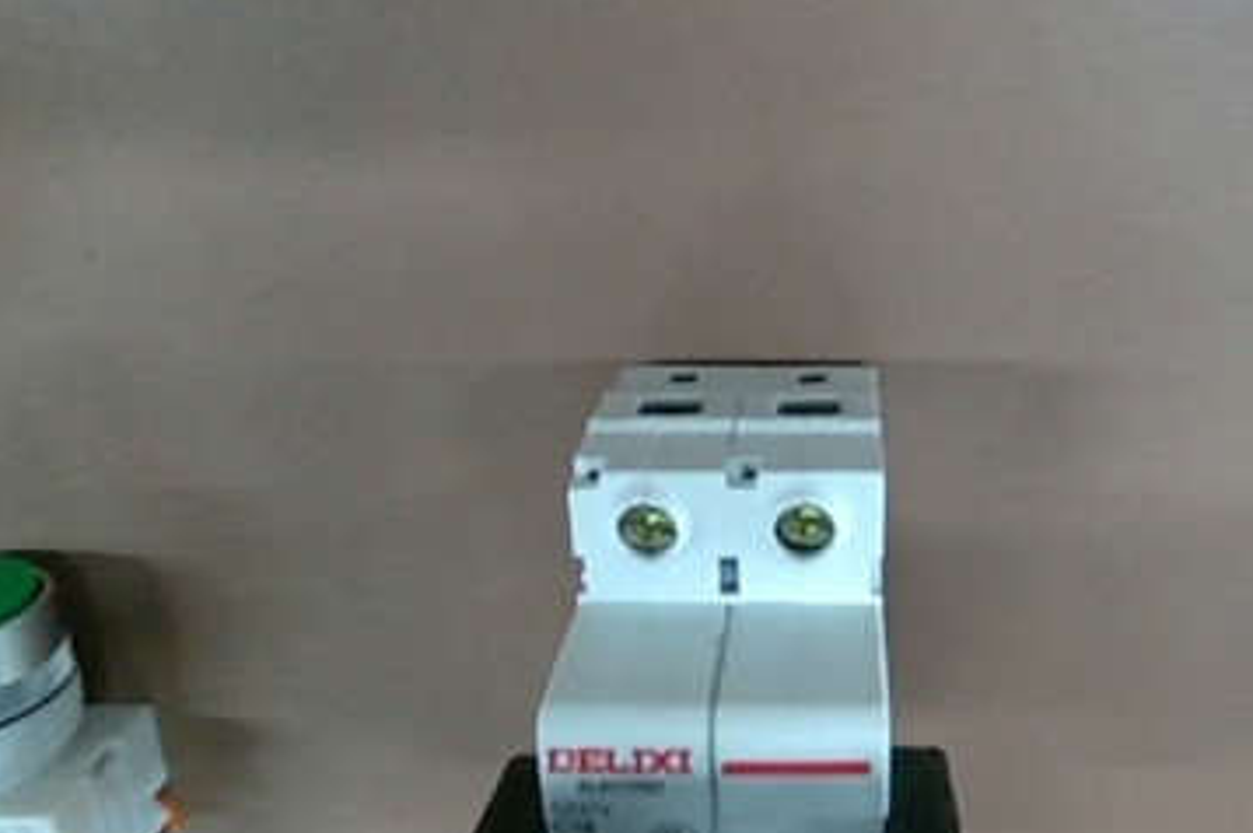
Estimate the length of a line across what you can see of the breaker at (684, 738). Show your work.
Actual size ≈ 3.5 cm
Endpoints: (540, 738), (887, 738)
Apparent size = 887 - 540 = 347 px
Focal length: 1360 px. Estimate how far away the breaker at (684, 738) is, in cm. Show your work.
Distance = focal length × actual size / apparent size = 1360 × 3.5 / 347 = 13.7 cm
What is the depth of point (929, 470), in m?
0.200
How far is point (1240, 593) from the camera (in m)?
0.204
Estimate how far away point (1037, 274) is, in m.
0.190
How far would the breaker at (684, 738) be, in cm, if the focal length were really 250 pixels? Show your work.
Distance = focal length × actual size / apparent size = 250 × 3.5 / 347 = 2.5 cm
